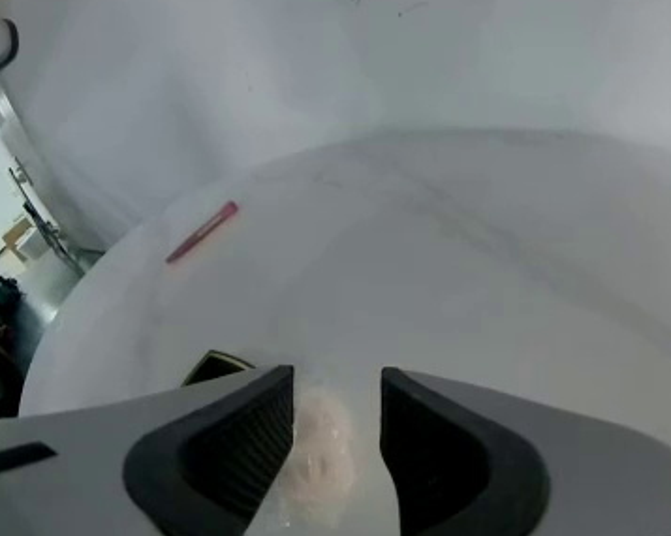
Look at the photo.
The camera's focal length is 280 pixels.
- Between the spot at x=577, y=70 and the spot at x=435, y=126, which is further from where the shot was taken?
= spot at x=435, y=126
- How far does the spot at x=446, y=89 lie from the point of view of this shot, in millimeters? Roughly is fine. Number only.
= 329
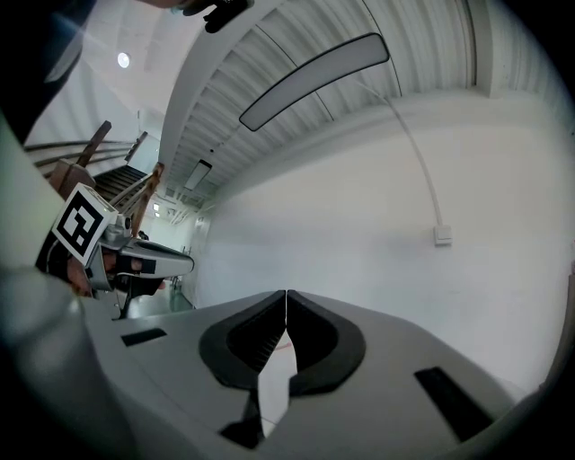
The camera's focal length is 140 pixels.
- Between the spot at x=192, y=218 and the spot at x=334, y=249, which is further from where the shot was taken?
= spot at x=192, y=218
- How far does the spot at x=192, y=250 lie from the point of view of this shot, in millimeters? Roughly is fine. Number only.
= 2667
